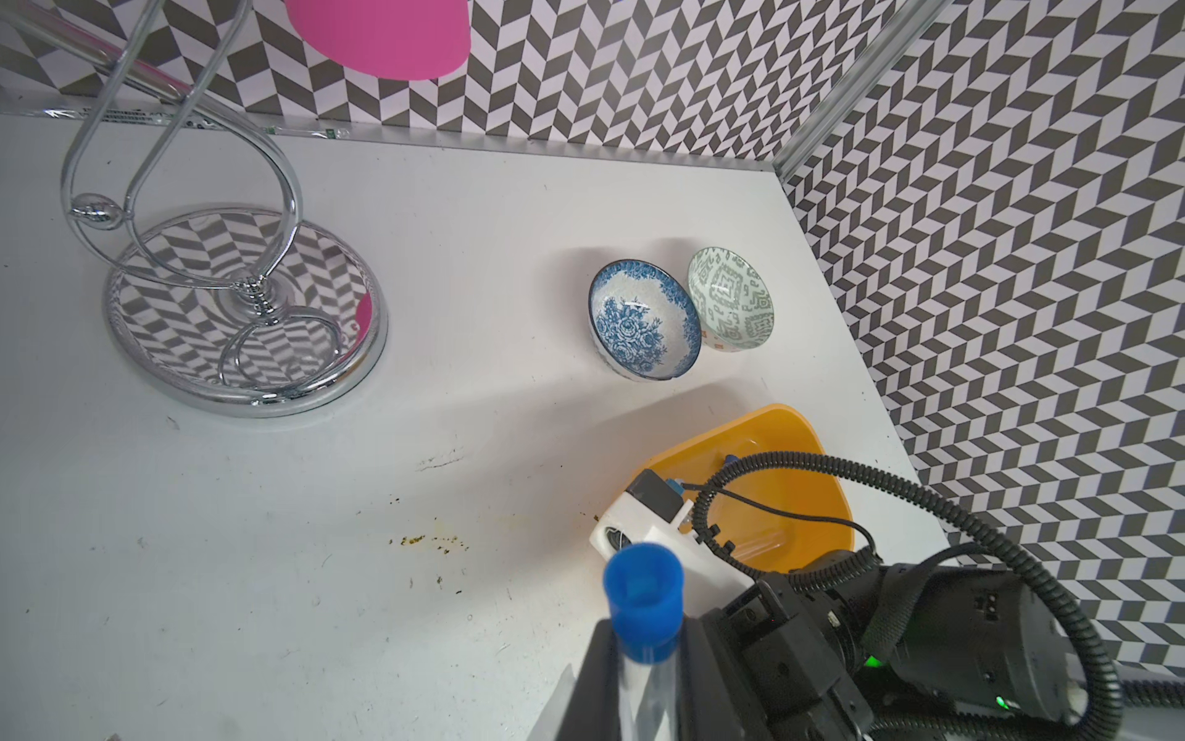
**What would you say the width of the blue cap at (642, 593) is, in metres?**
Approx. 0.015 metres

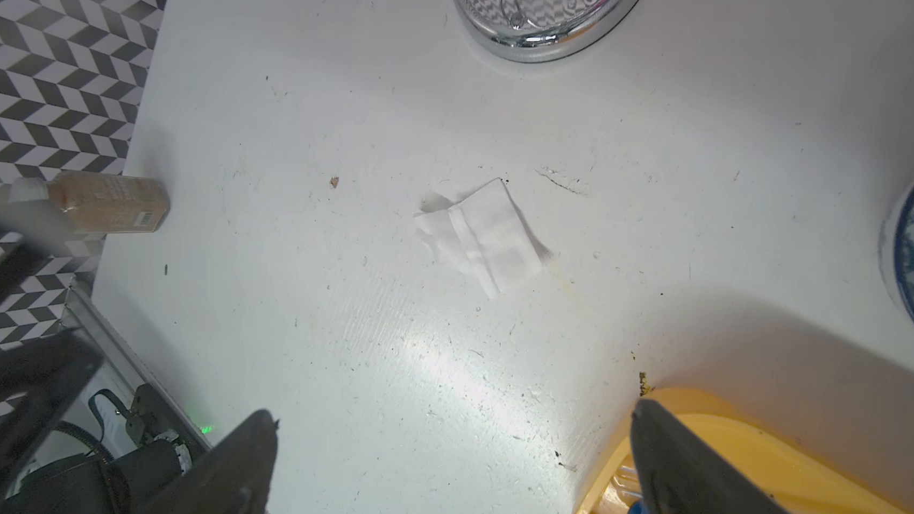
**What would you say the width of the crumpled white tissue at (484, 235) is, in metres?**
Approx. 0.068 metres

